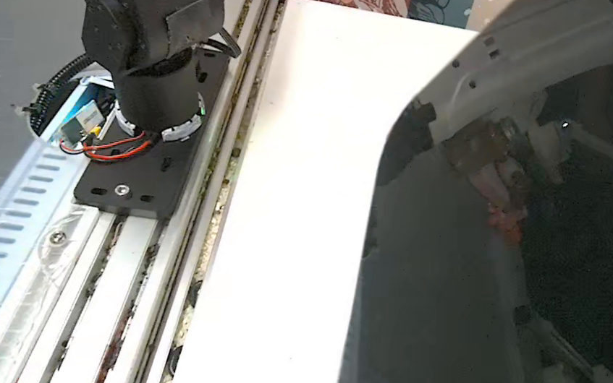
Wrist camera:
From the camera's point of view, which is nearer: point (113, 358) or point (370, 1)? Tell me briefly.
Point (113, 358) is nearer the lens.

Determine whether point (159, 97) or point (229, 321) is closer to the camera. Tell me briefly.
Point (229, 321) is closer to the camera.

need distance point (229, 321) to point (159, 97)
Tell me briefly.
17.4 cm or so.

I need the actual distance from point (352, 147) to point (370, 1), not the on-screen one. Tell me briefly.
Just about 30.9 cm.

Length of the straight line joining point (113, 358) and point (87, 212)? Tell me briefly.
Around 11.3 cm, point to point.

